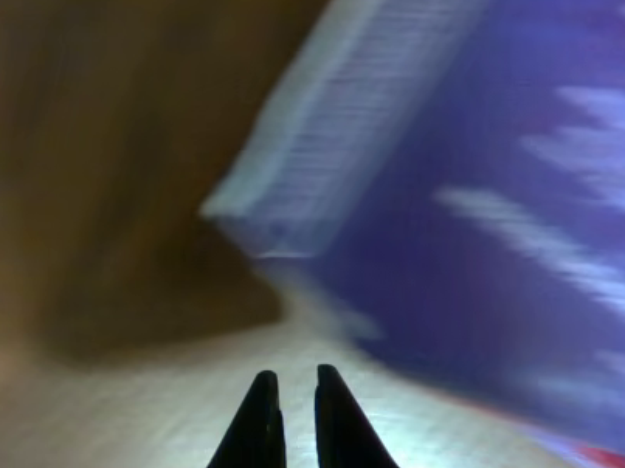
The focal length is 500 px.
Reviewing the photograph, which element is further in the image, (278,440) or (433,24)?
(433,24)

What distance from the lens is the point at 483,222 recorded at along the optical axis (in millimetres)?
120

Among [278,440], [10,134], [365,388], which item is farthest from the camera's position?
[365,388]

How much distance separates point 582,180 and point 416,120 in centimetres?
4.4

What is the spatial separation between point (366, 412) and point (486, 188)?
0.198 ft

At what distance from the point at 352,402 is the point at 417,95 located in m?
0.070

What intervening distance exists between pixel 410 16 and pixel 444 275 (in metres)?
0.059

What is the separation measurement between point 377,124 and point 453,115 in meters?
0.018

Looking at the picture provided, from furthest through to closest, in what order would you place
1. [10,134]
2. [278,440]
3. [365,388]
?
[365,388]
[10,134]
[278,440]

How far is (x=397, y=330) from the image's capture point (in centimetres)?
12.1

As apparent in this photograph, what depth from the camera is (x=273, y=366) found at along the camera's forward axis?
0.117 metres

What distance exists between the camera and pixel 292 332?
0.116m

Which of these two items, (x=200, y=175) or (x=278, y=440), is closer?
(x=278, y=440)

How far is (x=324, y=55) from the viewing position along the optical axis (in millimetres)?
109

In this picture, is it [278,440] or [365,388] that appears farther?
[365,388]

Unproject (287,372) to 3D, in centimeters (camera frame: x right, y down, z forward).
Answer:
(-0.6, 3.2, 11.8)

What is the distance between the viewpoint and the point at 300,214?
0.371 ft

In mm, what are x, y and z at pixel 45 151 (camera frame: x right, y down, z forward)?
(-56, -18, 103)

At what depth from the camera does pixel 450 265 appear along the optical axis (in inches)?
4.75

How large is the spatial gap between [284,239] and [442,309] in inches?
1.64

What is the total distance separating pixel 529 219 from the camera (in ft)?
0.400

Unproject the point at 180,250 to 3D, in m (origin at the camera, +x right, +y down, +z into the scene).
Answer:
(-0.029, 0.004, 0.110)

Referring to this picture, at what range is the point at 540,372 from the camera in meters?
0.128
